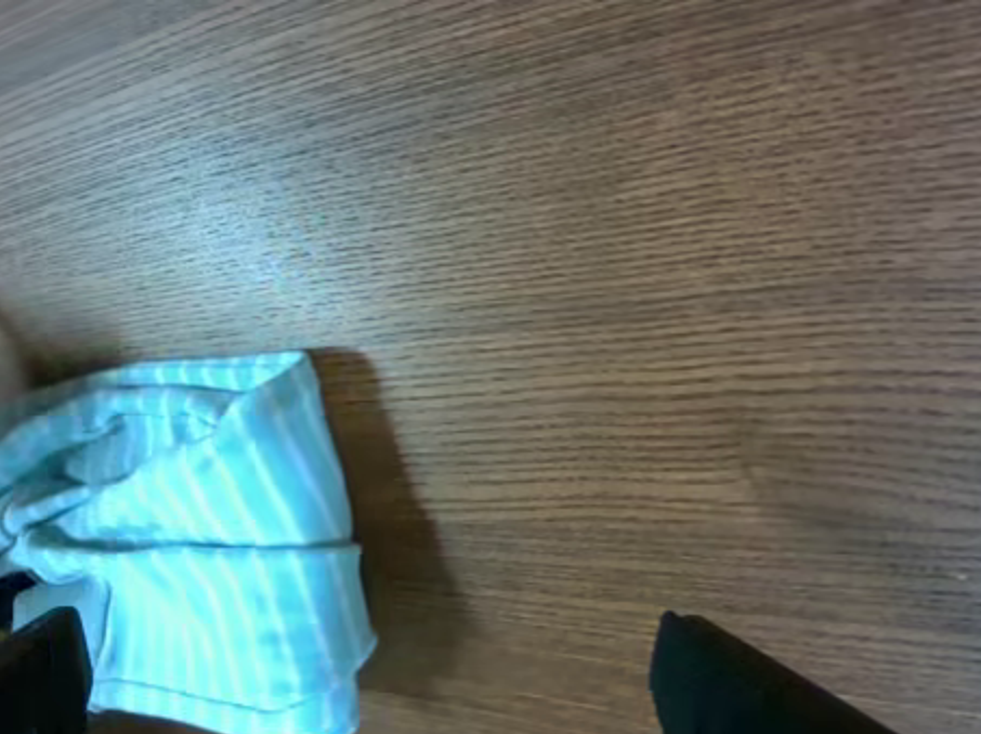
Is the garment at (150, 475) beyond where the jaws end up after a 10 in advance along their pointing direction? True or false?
false
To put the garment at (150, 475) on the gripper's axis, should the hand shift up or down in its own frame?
down
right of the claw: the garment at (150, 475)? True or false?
false
